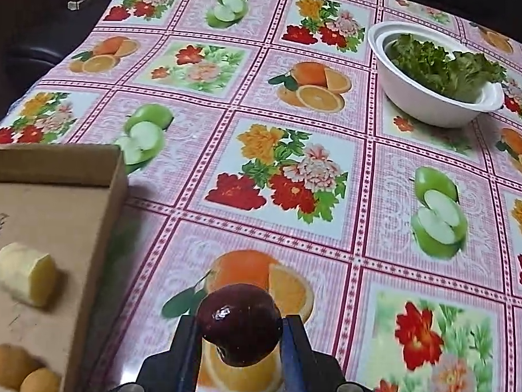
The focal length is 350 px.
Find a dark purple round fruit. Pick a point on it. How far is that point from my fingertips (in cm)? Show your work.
Where the fingertips would meet: pixel (239, 326), depth ≈ 13.1 cm
Dark purple round fruit: pixel (239, 318), depth ≈ 11.0 cm
Ahead = object depth − fingertip depth = 11.0 − 13.1 = -2.1 cm
Right of the fingertips ≈ 0.0 cm
Down from the fingertips ≈ -0.8 cm
Total distance = √(ahead² + right² + down²) = √((-2.1)² + 0.0² + (-0.8)²) = 2.2 cm
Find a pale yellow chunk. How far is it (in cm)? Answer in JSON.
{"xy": [27, 274], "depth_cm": 17.1}
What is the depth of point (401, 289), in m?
0.203
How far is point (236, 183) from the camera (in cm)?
25.1
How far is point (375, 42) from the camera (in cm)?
28.0
